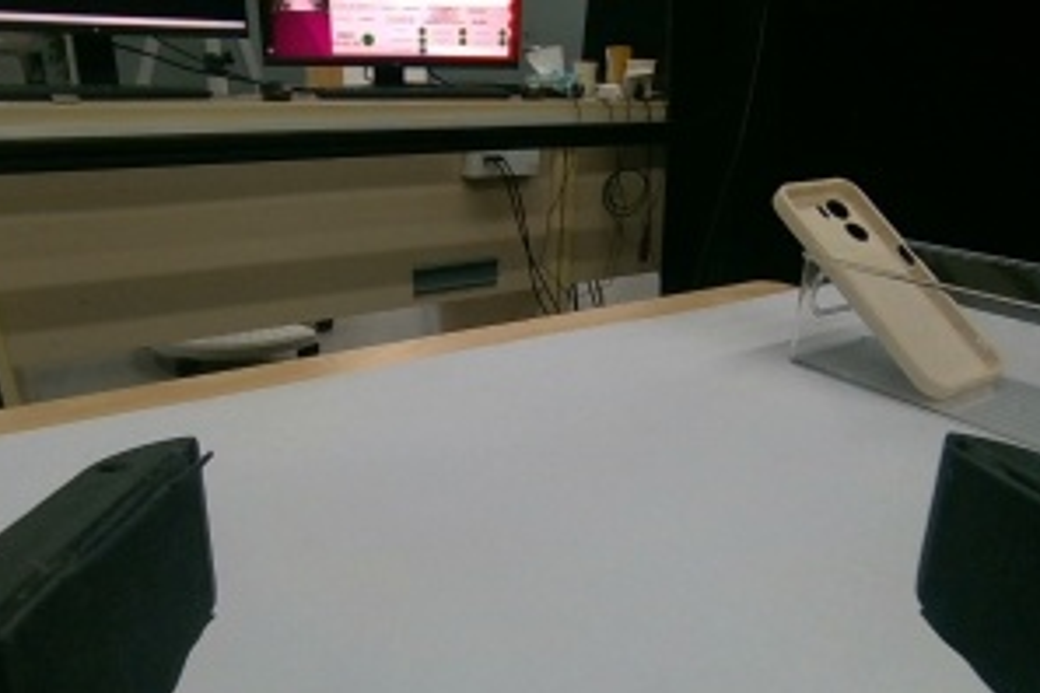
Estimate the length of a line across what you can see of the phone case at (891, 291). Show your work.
Real size ≈ 17.4 cm
Edge pixels: (802, 184), (972, 388)
Size in pixels = √((972 − 802)² + (388 − 184)²) = 266 px
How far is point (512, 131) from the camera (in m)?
1.25
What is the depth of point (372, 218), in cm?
153.2
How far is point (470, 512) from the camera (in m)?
0.33
